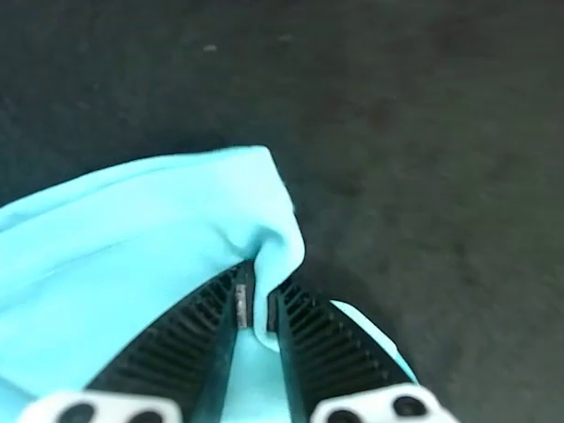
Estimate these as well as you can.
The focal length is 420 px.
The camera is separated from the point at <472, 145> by 0.125 m.
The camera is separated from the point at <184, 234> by 0.128 m.
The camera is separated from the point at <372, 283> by 0.140 m.
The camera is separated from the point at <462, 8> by 0.110 m.
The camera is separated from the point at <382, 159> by 0.127 m.
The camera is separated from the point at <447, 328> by 0.145 m.
